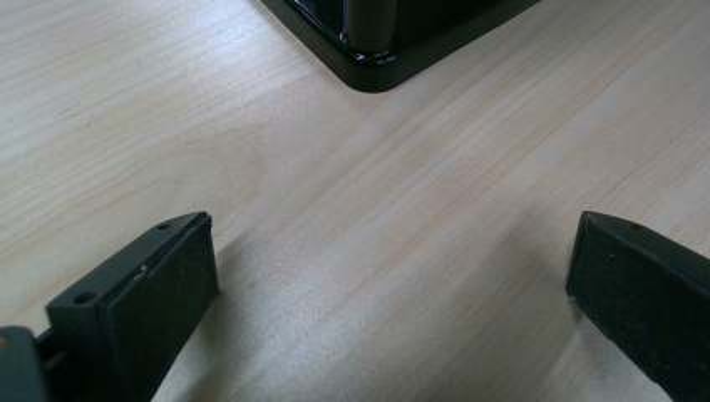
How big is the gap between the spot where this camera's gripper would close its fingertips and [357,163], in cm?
2.1

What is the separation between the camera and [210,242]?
0.08 metres

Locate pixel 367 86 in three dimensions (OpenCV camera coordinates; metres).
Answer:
(0.004, -0.039, 0.123)

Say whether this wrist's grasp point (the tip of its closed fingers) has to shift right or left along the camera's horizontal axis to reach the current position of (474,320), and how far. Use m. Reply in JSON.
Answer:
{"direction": "right", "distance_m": 0.021}

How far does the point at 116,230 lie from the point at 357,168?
0.07 m

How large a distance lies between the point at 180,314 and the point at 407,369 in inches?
2.11

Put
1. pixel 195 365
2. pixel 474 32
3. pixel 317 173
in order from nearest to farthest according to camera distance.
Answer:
pixel 195 365
pixel 317 173
pixel 474 32

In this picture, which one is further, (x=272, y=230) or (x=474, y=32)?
(x=474, y=32)

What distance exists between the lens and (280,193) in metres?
0.11

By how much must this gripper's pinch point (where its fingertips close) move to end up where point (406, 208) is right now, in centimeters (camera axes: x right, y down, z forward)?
(0.5, -0.5, -0.7)

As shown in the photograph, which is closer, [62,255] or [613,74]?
[62,255]

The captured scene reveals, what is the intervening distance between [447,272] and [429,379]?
2.7 cm

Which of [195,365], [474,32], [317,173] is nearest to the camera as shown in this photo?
[195,365]

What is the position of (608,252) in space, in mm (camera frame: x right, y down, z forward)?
(51, 10, 73)

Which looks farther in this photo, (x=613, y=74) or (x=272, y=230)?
(x=613, y=74)

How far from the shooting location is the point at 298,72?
0.424 feet

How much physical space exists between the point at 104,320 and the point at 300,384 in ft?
0.16

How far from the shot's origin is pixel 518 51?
5.35 inches

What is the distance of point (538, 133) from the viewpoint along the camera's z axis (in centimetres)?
11.9

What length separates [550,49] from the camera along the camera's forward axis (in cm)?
13.7

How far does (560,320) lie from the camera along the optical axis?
0.09 metres

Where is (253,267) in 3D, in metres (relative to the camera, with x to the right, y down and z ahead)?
(-0.028, 0.018, 0.099)

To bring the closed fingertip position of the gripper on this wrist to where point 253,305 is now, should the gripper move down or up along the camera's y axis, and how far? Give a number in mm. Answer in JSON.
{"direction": "down", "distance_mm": 20}

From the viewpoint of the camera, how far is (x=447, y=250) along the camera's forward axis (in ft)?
0.33

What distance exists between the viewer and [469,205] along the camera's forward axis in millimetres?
107

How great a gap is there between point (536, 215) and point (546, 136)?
0.098 ft

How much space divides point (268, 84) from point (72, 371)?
3.90 inches
